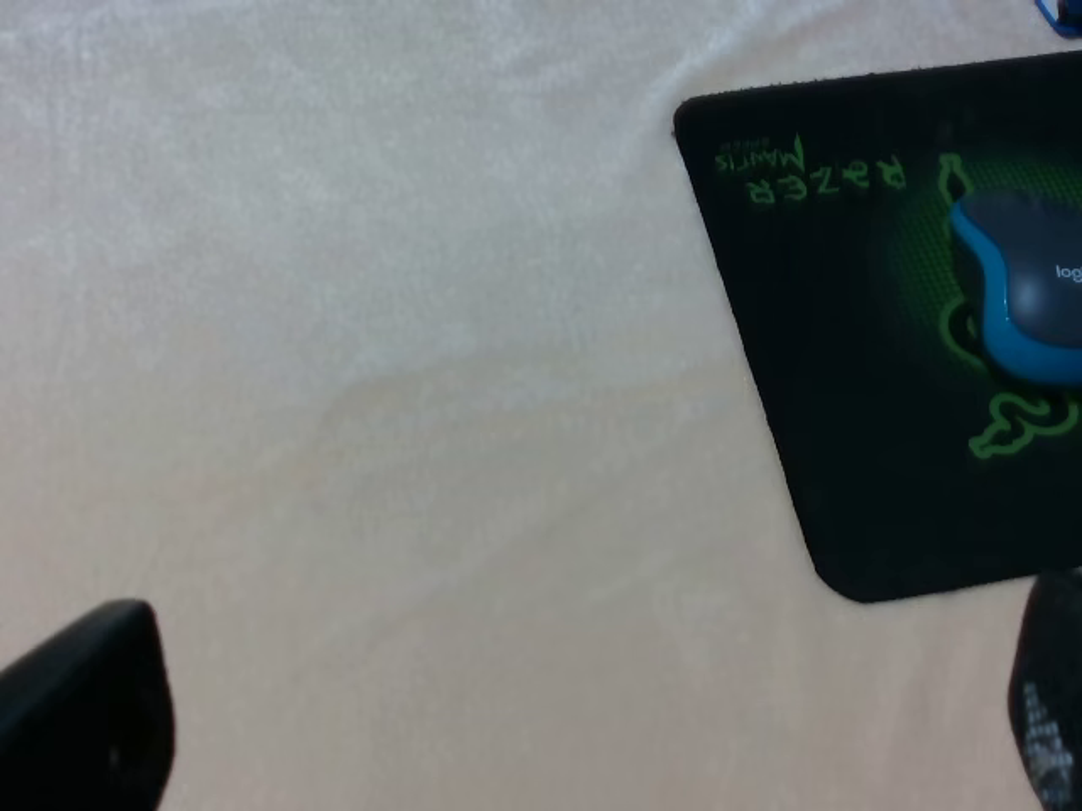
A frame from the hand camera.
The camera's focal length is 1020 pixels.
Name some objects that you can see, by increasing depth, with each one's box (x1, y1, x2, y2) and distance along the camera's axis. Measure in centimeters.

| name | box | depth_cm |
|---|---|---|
| black mouse pad | [676, 54, 1082, 601] | 38.4 |
| blue computer mouse | [950, 191, 1082, 389] | 39.2 |

